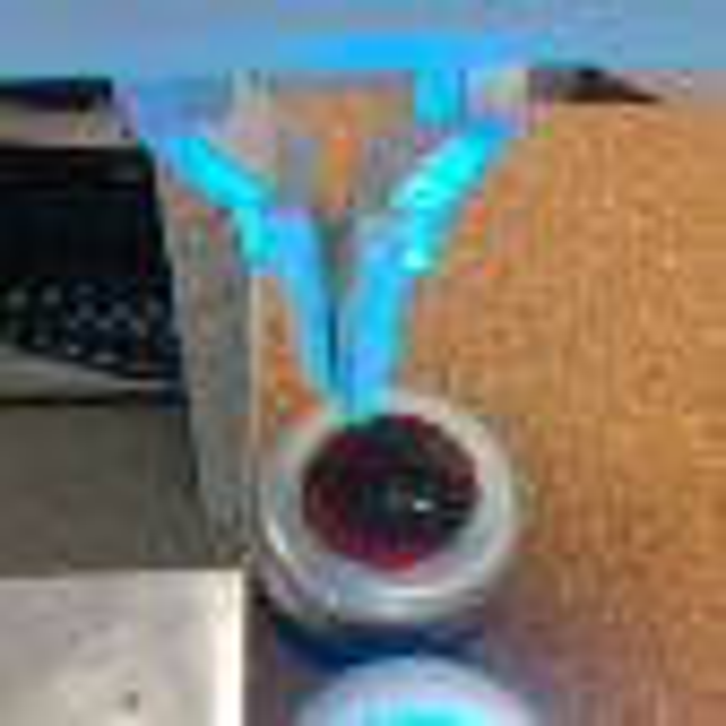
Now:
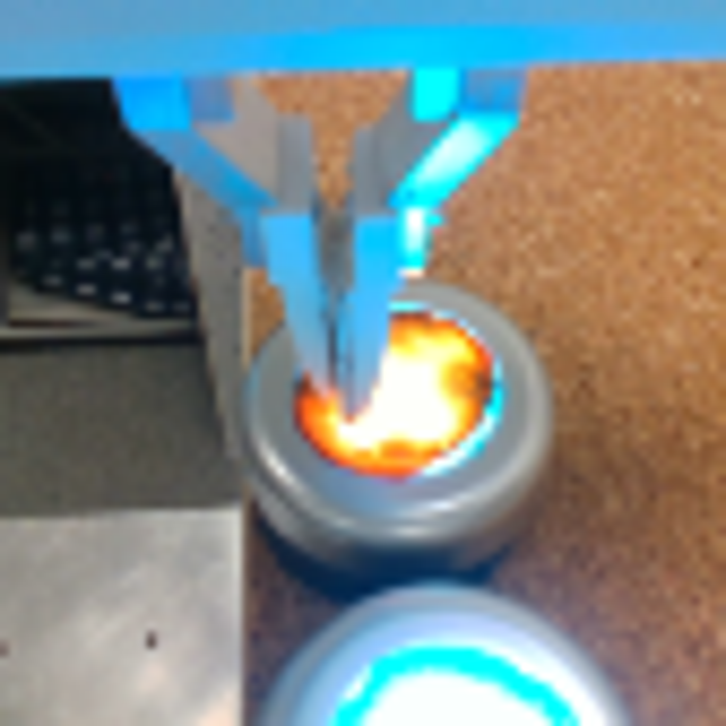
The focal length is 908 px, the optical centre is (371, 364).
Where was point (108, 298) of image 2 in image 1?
[92, 358]
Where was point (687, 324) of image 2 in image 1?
[637, 428]
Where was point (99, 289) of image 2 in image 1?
[84, 349]
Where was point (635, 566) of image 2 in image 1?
[587, 644]
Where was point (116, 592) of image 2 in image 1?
[97, 654]
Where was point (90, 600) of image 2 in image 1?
[71, 662]
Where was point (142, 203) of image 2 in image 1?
[132, 267]
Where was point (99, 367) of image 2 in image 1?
[80, 426]
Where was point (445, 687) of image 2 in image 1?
out of view
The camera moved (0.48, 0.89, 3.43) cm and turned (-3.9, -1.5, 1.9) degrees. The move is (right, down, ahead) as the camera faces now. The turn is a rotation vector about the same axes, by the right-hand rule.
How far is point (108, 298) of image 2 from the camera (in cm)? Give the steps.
Match in image 1: (92, 358)
Lens distortion: small
Corrected for the turn = (92, 358) rotated by (3.9, 1.5, -1.9) degrees = (116, 305)
Parallax in x = 116 − 108 = 8 px, too small to triangulate
Estimated depth ≈ 148.7 cm
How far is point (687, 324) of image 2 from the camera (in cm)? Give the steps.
Match in image 1: (637, 428)
Lens distortion: small
Corrected for the turn = (637, 428) rotated by (3.9, 1.5, -1.9) degrees = (663, 357)
Parallax in y = 357 − 324 = 33 px
Pixels from centre = 357 − 364 = -7 px
Depth = (focal length × move down − pixels from centre × move ahead) ÷ parallax = (908 × 0.89 − (-7) × 3.43) ÷ 33 = (808.12 − (-24.01)) ÷ 33 = 832.13 ÷ 33 = 25.2 cm
